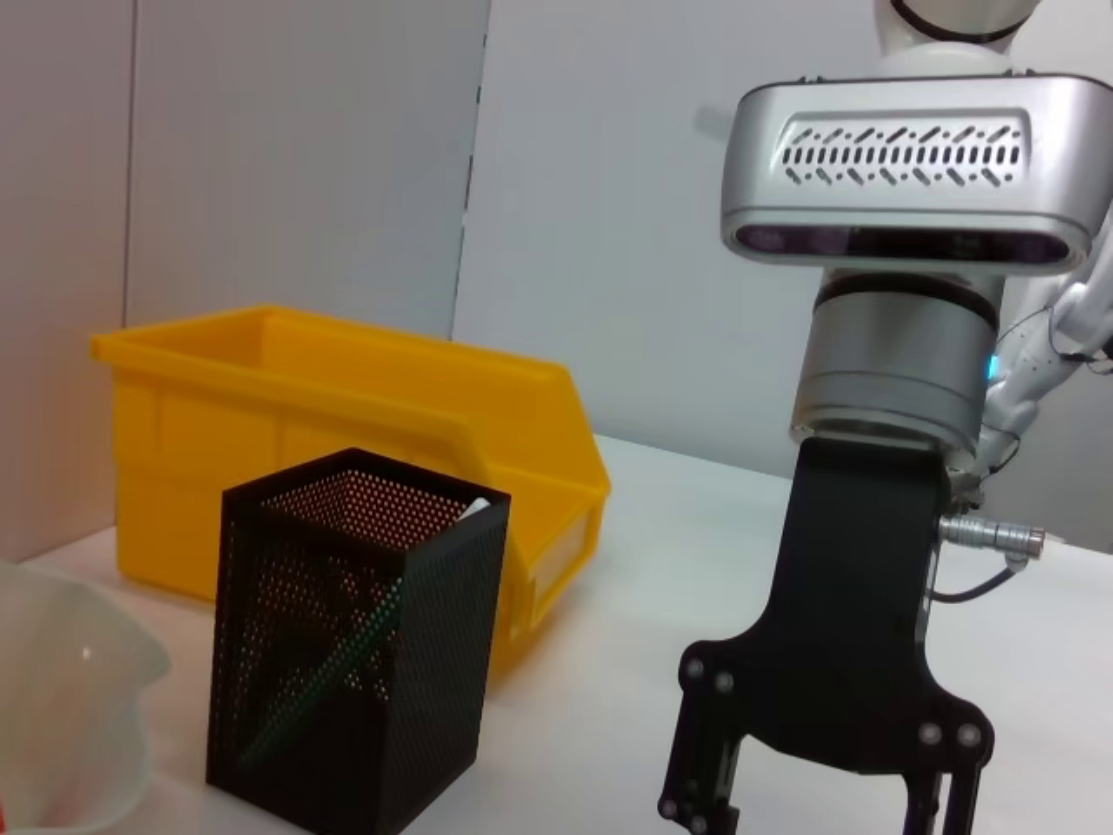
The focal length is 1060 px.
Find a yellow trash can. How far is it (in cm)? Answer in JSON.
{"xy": [226, 399], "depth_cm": 46.7}
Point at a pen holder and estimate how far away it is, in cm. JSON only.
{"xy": [360, 557], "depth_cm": 32.7}
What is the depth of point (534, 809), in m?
0.389
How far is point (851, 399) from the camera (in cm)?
27.4
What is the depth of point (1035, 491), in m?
2.554
